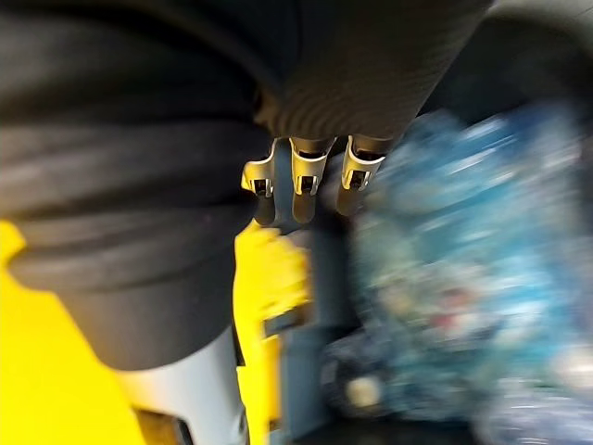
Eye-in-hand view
### the surface at column 157, row 158 further than 30 millimeters from cam
Reply YES or NO.
YES

### Measure how far the surface at column 15, row 46 and the surface at column 227, row 340 are from each other.
62 millimeters

### Is the surface at column 227, row 340 set back farther from the camera than the surface at column 350, row 165? Reply YES or NO.
NO

### Tell me the distance from the viewpoint to the surface at column 15, row 46.
33 millimeters

